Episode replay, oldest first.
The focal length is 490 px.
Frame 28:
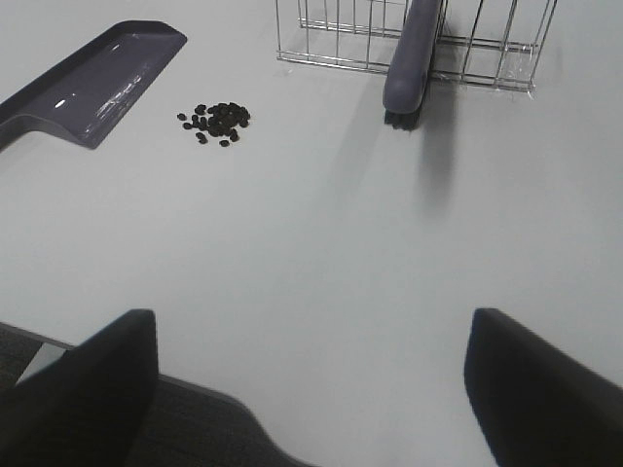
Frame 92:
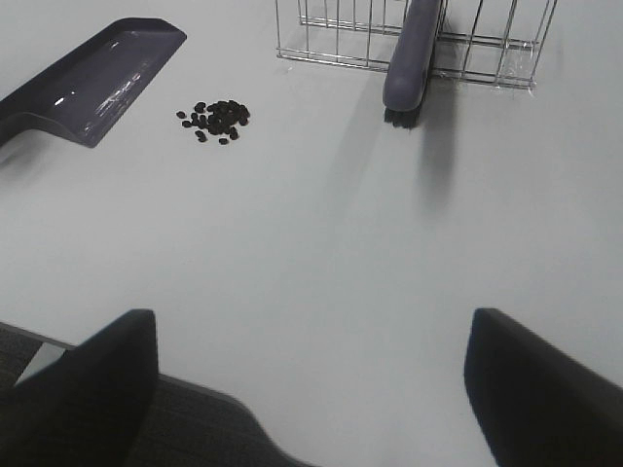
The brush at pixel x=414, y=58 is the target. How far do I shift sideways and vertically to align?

right 8.0cm, up 5.3cm

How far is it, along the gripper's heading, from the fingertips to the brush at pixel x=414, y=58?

26.9cm

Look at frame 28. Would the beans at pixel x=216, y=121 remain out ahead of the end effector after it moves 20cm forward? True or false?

true

